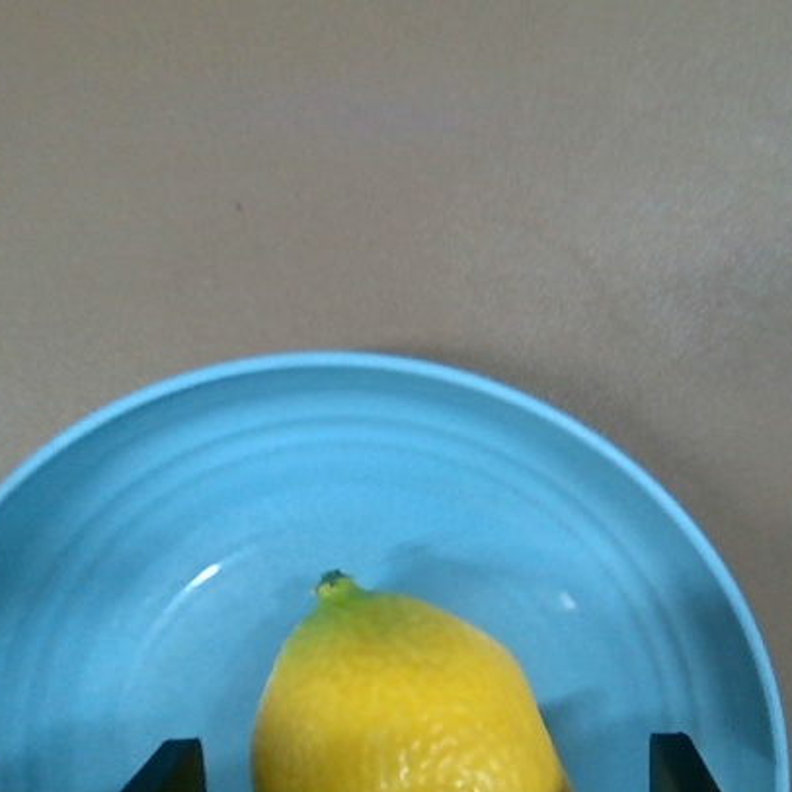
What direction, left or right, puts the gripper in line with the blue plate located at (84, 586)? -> left
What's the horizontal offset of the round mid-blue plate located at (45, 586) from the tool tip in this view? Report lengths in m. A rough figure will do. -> left 0.08 m
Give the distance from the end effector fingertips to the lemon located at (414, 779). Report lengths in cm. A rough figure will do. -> approximately 5 cm
